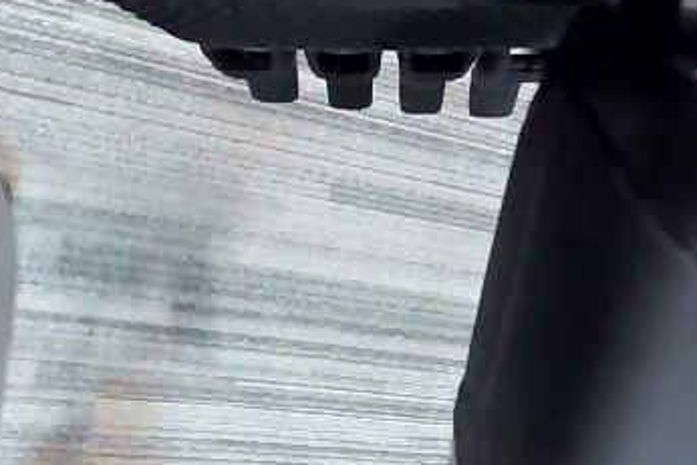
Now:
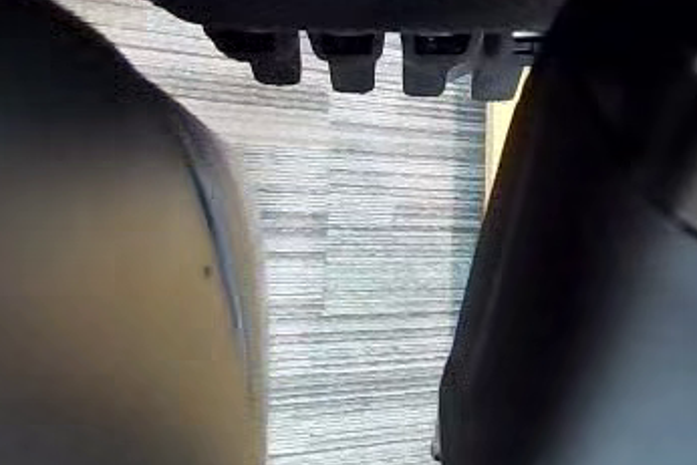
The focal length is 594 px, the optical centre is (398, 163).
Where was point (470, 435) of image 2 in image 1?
on the gripper
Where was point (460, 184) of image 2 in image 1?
hidden
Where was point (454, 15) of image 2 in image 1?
on the gripper
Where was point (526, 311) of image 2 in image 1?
on the gripper
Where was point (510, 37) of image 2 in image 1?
on the gripper
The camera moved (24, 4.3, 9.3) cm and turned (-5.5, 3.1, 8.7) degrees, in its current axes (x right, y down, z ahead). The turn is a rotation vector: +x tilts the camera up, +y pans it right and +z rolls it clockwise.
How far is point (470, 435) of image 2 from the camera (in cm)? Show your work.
Match in image 1: it moves with the camera, so can't triangulate
Depth by eye ≈ 5.6 cm
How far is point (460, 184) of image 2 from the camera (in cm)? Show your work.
Match in image 1: hidden, so can't triangulate
Depth by eye ≈ 61.8 cm
